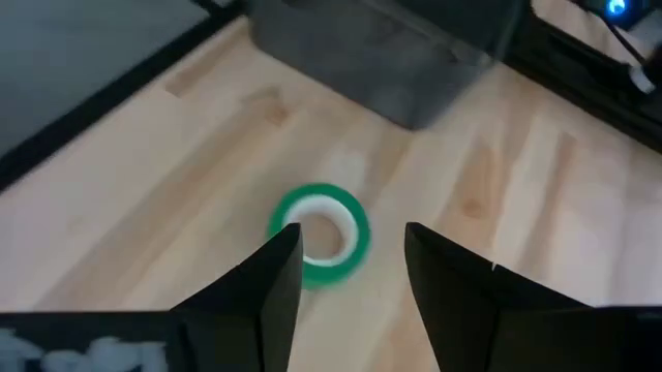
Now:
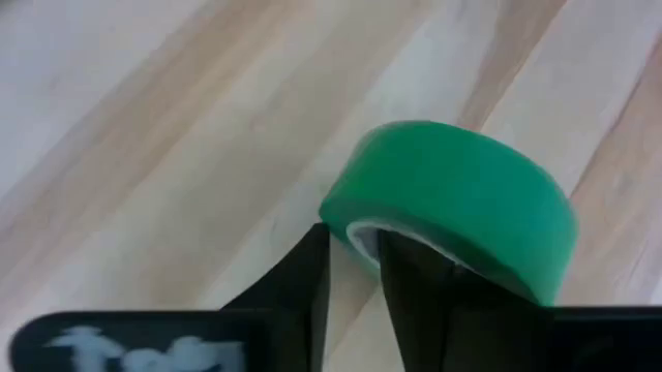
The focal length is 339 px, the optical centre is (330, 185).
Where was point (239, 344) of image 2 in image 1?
on the gripper
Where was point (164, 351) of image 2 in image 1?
on the gripper
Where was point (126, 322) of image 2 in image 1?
on the gripper
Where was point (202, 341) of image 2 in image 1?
on the gripper
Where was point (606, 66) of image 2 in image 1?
[389, 228]
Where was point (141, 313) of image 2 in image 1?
on the gripper
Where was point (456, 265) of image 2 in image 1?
on the gripper
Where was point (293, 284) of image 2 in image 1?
on the gripper
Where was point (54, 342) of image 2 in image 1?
on the gripper
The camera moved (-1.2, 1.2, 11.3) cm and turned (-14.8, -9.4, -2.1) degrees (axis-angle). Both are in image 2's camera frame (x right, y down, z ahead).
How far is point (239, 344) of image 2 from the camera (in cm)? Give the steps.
Same point in image 1: it moves with the camera, so can't triangulate
Estimated depth ≈ 3.6 cm
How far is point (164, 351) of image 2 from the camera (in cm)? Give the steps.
Same point in image 1: it moves with the camera, so can't triangulate
Estimated depth ≈ 3.6 cm
